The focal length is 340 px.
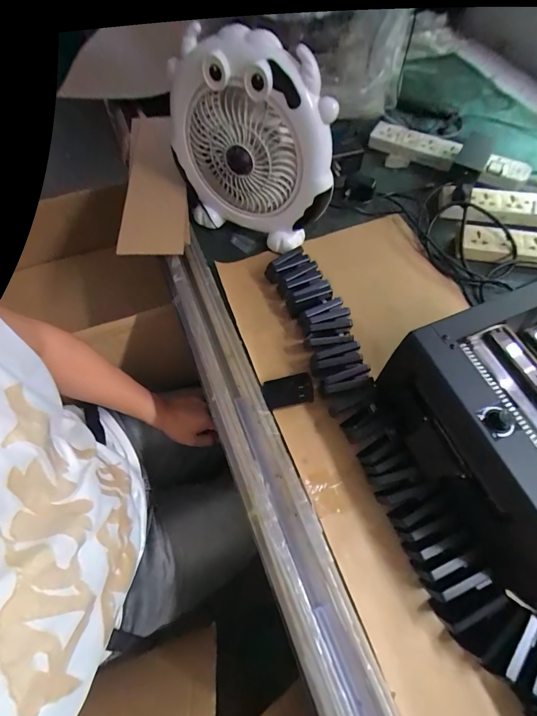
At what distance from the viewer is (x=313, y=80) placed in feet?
1.287

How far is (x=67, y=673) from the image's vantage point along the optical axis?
24.6 cm

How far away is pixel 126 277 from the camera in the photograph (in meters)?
0.811

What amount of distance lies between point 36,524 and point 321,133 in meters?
0.508

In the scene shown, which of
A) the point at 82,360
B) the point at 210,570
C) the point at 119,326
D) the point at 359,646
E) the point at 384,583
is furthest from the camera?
the point at 119,326

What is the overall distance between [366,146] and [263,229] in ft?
1.049

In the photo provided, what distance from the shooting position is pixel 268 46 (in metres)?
0.381

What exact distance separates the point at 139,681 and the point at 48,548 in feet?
1.318

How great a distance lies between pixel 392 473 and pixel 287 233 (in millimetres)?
395

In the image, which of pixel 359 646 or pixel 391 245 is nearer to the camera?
pixel 359 646

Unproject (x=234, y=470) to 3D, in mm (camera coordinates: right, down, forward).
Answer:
(-43, 140, 425)

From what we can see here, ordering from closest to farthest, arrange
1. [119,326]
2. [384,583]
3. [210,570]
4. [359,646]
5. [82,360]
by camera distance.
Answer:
1. [359,646]
2. [384,583]
3. [82,360]
4. [210,570]
5. [119,326]

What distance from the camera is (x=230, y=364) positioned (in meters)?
0.494

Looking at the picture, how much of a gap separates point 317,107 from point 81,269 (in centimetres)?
71.1

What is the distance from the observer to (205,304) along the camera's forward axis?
0.536 metres

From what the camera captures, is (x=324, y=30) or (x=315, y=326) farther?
(x=324, y=30)

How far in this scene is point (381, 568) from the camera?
1.268ft

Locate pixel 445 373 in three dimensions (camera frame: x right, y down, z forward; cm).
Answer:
(17.8, 1.5, 34.5)

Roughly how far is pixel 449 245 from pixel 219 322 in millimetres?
459

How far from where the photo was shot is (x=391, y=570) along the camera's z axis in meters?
0.386

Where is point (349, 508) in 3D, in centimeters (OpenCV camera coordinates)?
(9.9, 18.3, 41.6)

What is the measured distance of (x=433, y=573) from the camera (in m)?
0.352

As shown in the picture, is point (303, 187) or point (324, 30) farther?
point (324, 30)
